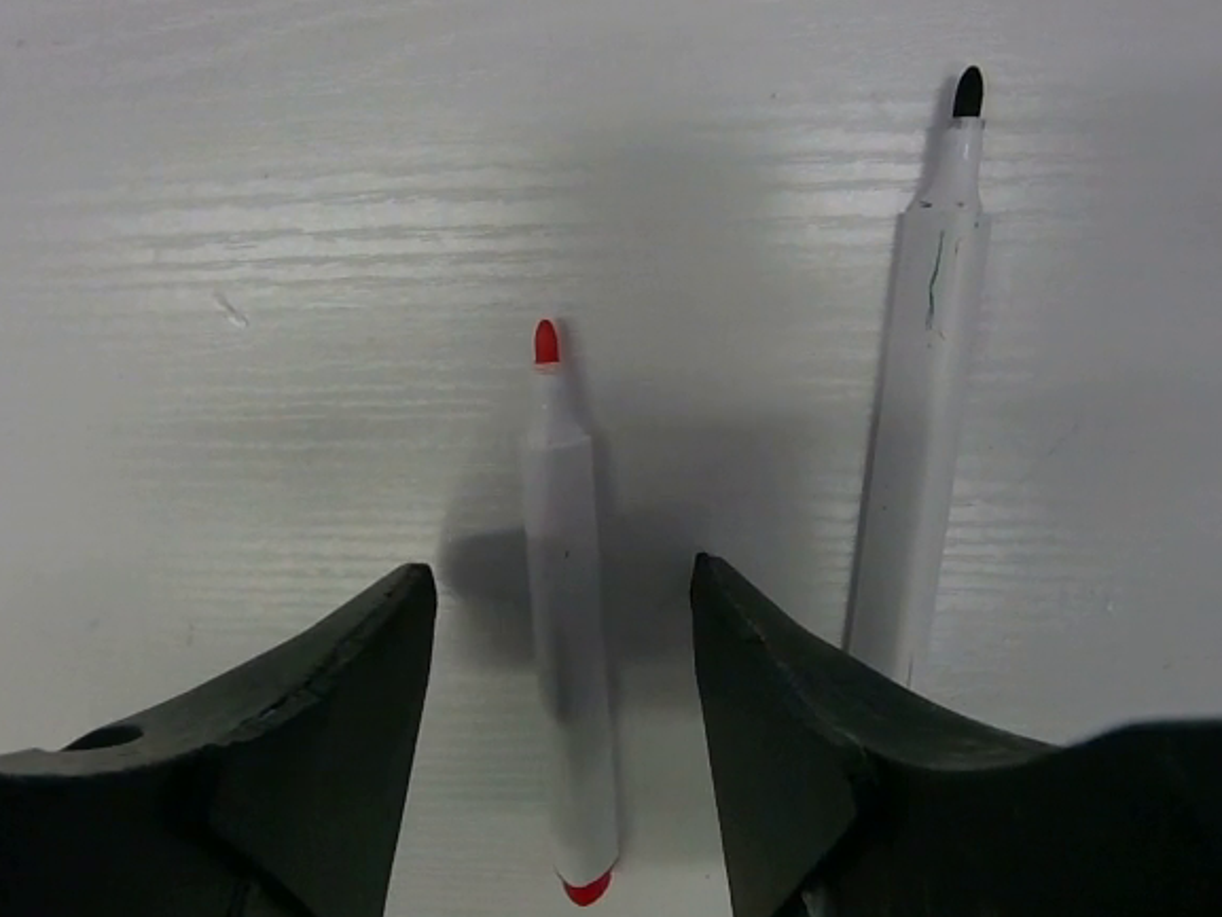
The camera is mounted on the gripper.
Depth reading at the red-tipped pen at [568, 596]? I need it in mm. 151
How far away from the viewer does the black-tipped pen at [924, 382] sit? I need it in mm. 139
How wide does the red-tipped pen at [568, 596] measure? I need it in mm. 13
